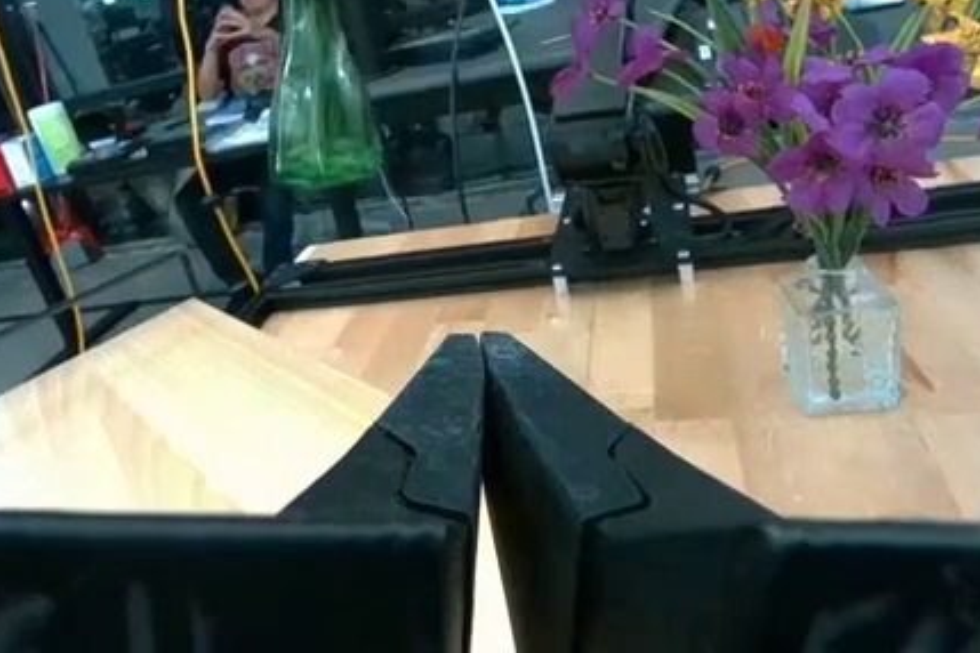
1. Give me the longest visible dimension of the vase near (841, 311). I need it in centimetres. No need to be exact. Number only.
9
